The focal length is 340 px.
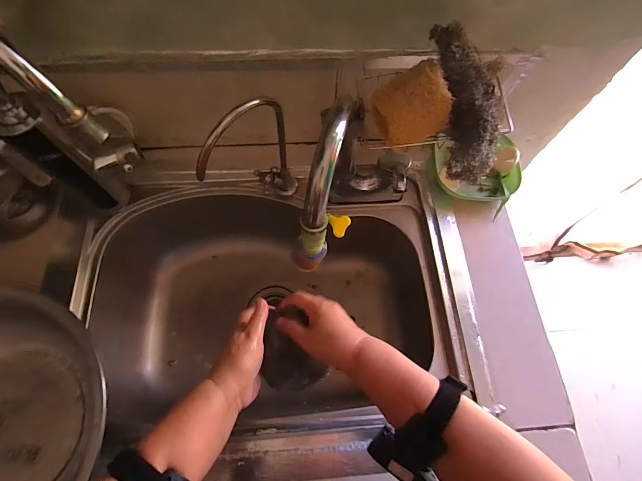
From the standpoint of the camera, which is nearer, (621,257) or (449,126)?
(449,126)

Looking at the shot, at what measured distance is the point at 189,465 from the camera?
0.972ft

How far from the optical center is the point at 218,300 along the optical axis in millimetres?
739

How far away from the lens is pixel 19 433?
1.395 ft

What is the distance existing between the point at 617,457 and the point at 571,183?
38.20 inches

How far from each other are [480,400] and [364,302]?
29.5 centimetres

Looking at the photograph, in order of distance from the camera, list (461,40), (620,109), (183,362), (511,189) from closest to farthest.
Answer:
(461,40)
(511,189)
(183,362)
(620,109)

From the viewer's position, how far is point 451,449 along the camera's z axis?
0.942 ft

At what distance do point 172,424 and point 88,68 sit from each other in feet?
1.495

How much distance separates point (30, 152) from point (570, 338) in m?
1.804

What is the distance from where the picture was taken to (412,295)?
666 millimetres

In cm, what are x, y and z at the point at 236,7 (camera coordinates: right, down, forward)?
(-10.3, -28.5, 41.0)

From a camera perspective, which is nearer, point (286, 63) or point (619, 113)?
point (286, 63)

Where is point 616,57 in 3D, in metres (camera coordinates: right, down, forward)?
(0.443, -0.275, 0.503)

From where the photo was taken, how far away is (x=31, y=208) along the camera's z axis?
52.2 cm

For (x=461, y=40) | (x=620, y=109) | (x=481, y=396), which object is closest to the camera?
(x=461, y=40)

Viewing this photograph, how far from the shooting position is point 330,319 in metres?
0.386

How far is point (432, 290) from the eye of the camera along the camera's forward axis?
1.732ft

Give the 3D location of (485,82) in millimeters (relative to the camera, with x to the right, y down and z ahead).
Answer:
(178, -171, 362)

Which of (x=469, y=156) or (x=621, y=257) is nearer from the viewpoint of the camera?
(x=469, y=156)

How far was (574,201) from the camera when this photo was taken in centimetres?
122.7

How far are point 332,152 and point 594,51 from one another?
480mm

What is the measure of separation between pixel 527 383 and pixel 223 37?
2.034 feet
